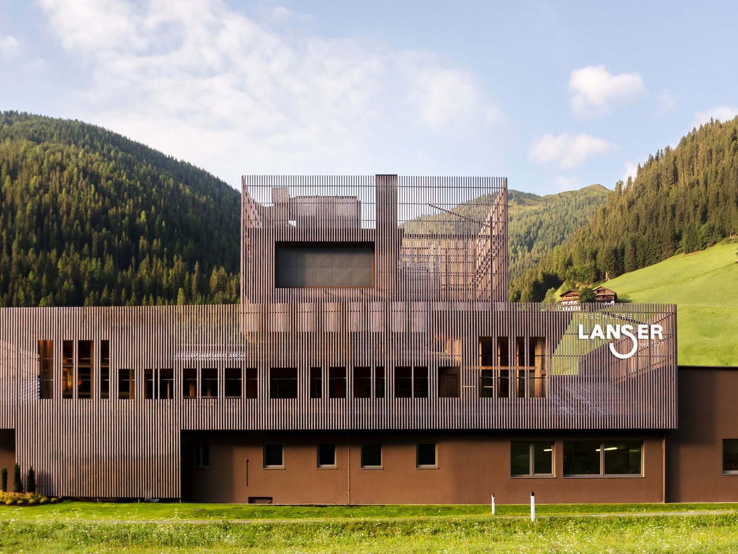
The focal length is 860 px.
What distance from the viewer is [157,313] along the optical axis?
124 ft

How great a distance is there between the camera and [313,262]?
4042 cm

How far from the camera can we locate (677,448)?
3559cm

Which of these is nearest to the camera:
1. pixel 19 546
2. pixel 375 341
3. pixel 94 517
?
pixel 19 546

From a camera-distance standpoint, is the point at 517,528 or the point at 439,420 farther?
the point at 439,420

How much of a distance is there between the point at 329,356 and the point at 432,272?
6.56m

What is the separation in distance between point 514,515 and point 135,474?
16.4m

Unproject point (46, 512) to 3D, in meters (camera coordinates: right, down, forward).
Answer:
(-12.04, 8.84, 33.20)

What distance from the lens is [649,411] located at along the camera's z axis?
35.2m

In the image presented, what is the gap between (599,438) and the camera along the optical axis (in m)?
36.1

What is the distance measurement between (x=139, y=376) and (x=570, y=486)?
745 inches

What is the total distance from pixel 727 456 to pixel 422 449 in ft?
43.0

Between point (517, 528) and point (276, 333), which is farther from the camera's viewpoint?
point (276, 333)

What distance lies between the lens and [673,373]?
3521cm

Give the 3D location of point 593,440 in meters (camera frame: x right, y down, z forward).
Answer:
(9.62, 7.02, 36.10)

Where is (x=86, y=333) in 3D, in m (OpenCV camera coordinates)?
(-12.08, 2.45, 38.26)

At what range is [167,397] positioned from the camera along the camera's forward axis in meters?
37.4

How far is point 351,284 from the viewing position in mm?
40142

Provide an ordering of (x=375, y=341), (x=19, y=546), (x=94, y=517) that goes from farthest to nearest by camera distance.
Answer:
(x=375, y=341) > (x=94, y=517) > (x=19, y=546)

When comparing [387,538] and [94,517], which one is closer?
[387,538]

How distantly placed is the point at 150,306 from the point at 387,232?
10.9 meters

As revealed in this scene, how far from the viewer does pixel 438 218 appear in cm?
4056

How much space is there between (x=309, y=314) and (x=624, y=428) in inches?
559
